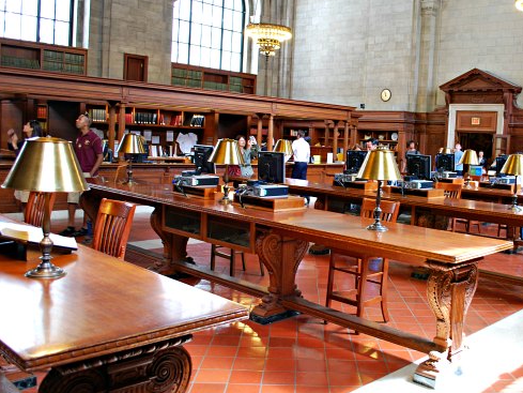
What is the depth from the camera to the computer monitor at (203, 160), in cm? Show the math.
Opposite edges: (203, 144), (203, 173)
Real size parallel to the image plane ≈ 33.1 cm
Apparent size = 173 - 144 = 29 px
Focal length ≈ 580 px
Depth = focal length * real size / apparent size = 580 * 33.1 / 29 = 662.0 cm
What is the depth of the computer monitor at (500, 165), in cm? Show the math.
Opposite edges: (505, 154), (496, 175)
Real size parallel to the image plane ≈ 40.8 cm
Apparent size = sqrt((505 - 496)^2 + (175 - 154)^2) = 23 px
Depth = focal length * real size / apparent size = 580 * 40.8 / 23 = 1028.9 cm
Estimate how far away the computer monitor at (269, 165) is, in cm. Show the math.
Opposite edges: (271, 151), (271, 182)
Real size parallel to the image plane ≈ 28.7 cm
Apparent size = 182 - 151 = 31 px
Depth = focal length * real size / apparent size = 580 * 28.7 / 31 = 537.0 cm
